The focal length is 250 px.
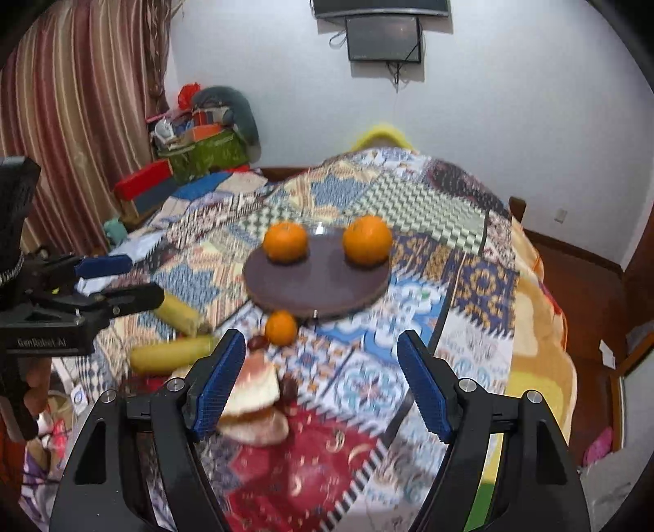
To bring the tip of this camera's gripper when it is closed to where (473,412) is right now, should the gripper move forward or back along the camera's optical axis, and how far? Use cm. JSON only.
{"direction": "back", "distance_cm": 7.3}

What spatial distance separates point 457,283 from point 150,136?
2.106 metres

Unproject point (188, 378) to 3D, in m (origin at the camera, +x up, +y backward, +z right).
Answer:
(-0.037, -0.075, -0.046)

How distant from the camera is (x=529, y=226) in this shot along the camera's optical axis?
1207 millimetres

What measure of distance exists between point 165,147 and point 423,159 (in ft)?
5.583

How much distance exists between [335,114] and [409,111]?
0.442 meters

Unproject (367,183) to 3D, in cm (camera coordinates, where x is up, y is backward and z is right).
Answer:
(20.0, -54.1, 10.8)

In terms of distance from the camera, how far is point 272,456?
155 mm

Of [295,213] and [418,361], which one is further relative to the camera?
[295,213]

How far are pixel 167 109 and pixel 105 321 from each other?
7.349 feet

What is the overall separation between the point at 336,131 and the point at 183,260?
1.365m

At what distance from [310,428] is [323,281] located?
0.610ft

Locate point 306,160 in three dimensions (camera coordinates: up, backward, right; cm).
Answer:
(75.3, -159.8, -8.8)

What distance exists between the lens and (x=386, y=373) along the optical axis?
0.700 ft

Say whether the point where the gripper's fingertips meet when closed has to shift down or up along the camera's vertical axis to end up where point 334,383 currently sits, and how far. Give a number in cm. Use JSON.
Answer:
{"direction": "down", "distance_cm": 6.3}

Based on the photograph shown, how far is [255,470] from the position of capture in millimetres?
145

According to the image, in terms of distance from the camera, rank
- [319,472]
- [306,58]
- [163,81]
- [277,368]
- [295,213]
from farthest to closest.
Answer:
[163,81] > [306,58] > [295,213] > [277,368] > [319,472]

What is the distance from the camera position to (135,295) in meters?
0.124

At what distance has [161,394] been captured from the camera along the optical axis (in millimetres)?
64

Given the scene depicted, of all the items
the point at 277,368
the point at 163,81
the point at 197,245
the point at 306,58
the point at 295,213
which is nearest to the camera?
the point at 277,368

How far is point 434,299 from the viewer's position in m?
0.277

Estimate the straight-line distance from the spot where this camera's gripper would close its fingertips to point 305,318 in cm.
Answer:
15.2

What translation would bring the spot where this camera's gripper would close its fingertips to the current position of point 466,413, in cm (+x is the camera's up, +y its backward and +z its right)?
(-0.5, 7.2, 4.2)

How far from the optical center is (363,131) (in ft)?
4.345

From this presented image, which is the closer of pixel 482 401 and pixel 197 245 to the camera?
pixel 482 401

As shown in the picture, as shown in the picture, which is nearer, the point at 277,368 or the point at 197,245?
the point at 277,368

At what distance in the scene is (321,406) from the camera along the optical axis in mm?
194
